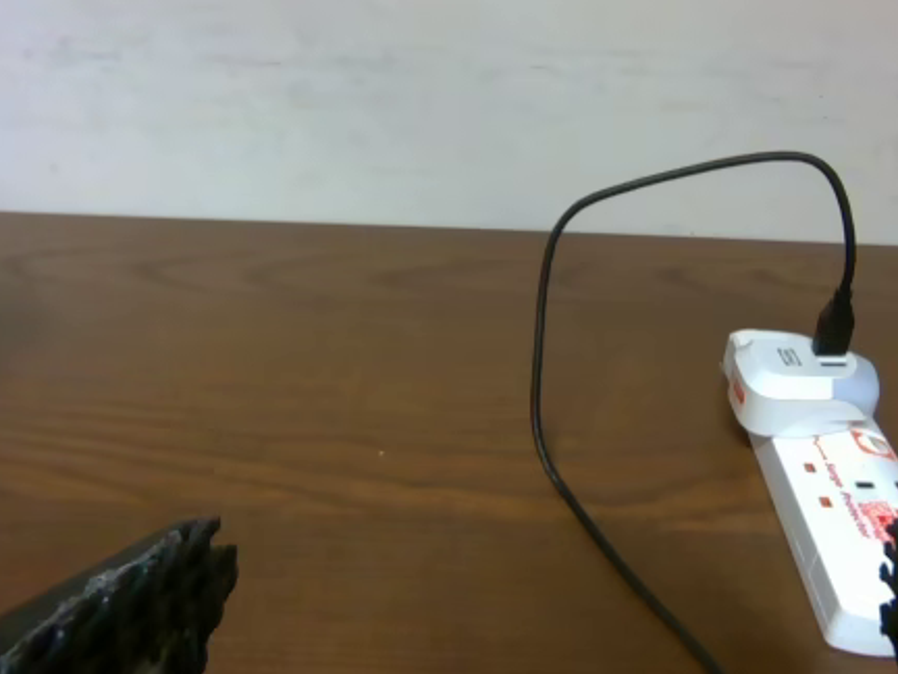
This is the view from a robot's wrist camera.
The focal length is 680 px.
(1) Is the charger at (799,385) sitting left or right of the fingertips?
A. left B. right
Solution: B. right
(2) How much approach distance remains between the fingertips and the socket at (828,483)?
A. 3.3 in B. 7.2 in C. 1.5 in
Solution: B. 7.2 in
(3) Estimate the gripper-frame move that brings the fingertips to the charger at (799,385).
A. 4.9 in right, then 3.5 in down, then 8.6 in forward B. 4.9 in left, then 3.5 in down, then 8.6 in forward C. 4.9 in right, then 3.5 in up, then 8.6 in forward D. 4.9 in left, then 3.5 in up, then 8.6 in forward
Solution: A. 4.9 in right, then 3.5 in down, then 8.6 in forward
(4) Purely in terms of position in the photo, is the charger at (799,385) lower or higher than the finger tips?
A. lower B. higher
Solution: B. higher
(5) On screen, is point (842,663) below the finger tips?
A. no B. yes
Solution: B. yes
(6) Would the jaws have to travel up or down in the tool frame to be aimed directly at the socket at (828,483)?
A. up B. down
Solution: B. down
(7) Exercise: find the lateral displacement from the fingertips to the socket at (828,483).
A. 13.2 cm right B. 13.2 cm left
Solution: A. 13.2 cm right
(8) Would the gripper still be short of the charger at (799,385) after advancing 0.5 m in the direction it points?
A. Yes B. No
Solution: B. No
